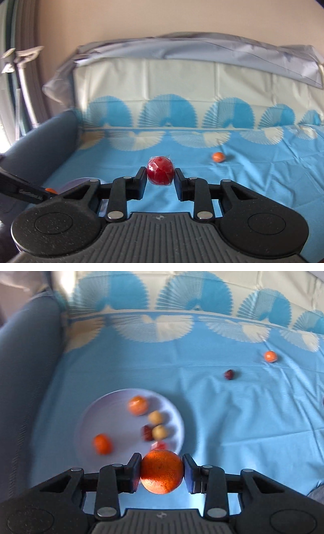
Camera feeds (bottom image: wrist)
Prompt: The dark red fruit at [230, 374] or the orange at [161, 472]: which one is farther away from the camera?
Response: dark red fruit

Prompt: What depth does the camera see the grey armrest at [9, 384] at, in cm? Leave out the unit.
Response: 27.6

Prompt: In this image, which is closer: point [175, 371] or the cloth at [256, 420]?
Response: cloth at [256, 420]

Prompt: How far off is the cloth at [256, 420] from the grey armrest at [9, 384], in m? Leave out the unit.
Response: 0.507

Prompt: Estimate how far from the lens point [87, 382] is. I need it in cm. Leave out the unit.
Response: 41.0

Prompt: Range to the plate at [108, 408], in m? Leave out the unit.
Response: 0.358

